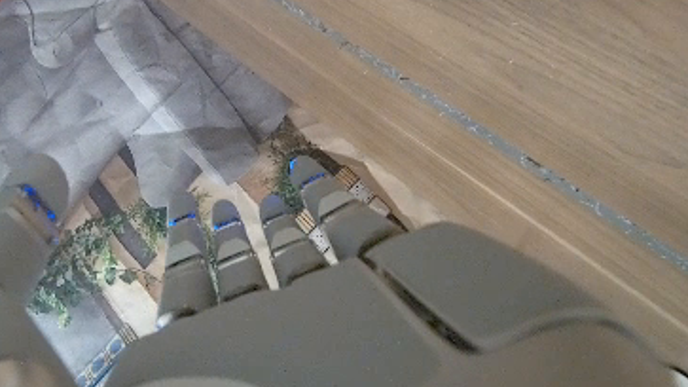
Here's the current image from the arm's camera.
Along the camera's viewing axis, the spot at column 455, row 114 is 37.5 centimeters out.
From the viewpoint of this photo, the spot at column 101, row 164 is 65.8 centimeters away.
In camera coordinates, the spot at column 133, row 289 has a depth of 58.5 centimeters.
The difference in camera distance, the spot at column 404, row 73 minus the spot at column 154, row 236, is -22.9 centimeters.
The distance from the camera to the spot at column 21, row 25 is 68.5 centimeters.
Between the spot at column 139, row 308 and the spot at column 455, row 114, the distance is 48.9 centimeters.
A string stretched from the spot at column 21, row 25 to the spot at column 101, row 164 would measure 32.1 centimeters.
